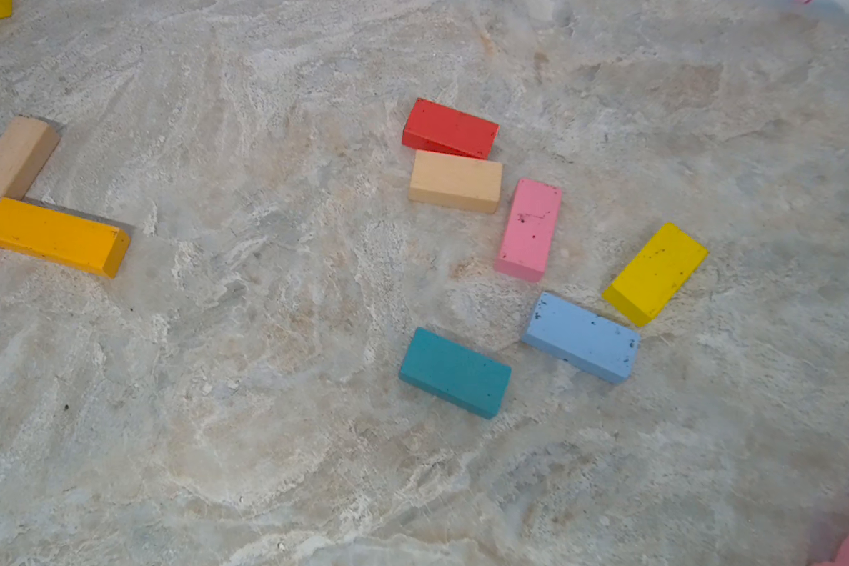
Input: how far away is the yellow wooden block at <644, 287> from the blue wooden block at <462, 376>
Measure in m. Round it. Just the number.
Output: 0.13
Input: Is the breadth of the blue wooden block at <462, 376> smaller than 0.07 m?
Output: Yes.
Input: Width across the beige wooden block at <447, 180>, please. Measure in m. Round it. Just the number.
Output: 0.03
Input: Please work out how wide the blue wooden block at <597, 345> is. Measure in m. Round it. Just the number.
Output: 0.03
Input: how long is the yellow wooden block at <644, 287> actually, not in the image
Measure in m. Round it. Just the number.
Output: 0.07
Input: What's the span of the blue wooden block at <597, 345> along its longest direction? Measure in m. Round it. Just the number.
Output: 0.06
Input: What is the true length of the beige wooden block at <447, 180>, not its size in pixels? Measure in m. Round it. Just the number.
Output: 0.06
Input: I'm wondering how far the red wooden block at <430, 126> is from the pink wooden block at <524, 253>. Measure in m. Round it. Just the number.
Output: 0.11
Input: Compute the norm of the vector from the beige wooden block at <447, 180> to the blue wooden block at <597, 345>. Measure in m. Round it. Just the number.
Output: 0.14
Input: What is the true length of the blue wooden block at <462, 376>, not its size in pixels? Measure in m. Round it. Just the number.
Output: 0.06
